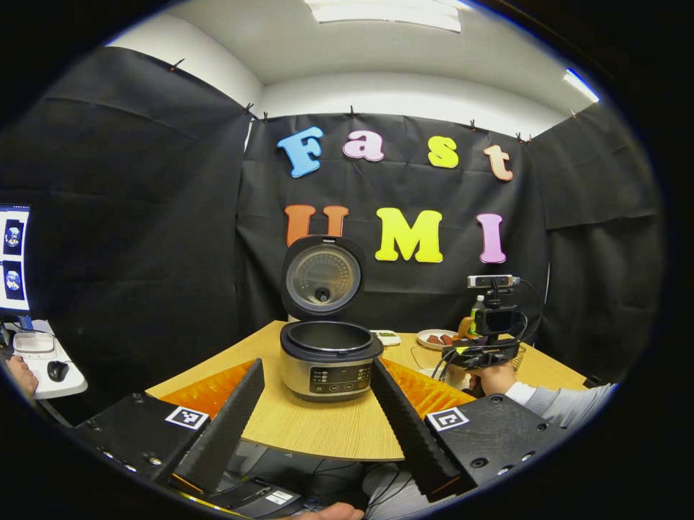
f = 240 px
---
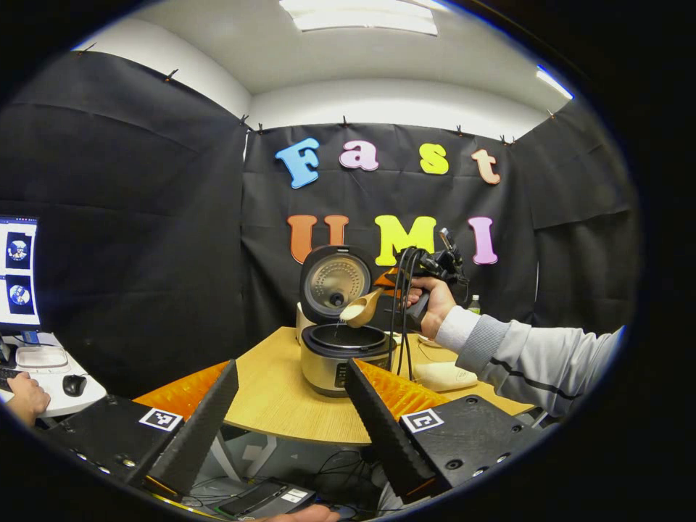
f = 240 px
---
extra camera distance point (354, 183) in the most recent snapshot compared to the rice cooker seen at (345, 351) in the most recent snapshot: 29 inches
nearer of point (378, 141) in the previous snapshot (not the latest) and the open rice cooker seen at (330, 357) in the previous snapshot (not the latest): The open rice cooker seen at (330, 357) in the previous snapshot (not the latest)
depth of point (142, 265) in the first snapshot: 24 inches
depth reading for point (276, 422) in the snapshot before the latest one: 12 inches
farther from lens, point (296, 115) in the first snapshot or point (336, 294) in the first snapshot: Point (296, 115) in the first snapshot
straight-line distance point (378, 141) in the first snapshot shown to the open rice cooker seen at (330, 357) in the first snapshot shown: 48 inches
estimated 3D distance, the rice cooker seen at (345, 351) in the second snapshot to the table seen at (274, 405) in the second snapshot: 8 inches
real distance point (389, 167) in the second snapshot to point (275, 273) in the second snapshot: 36 inches
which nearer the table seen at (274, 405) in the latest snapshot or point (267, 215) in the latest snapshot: The table seen at (274, 405) in the latest snapshot
